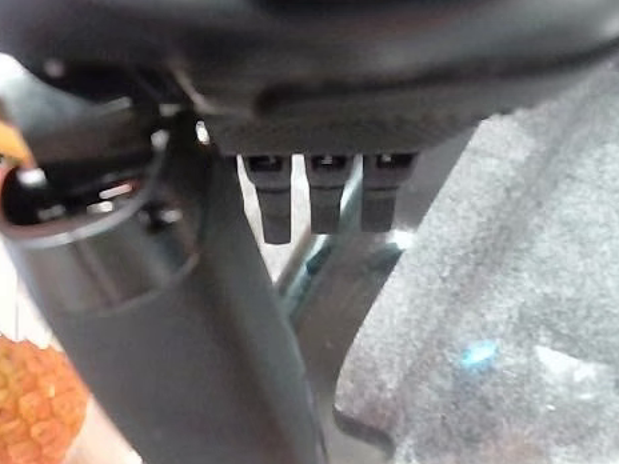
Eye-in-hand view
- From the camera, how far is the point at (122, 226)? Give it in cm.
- about 6.4 cm
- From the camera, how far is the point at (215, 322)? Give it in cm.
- about 8.3 cm
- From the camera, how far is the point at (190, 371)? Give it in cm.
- about 8.7 cm
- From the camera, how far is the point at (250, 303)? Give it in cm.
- about 9.2 cm
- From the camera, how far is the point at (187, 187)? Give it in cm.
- about 7.2 cm
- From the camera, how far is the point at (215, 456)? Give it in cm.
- about 10.9 cm
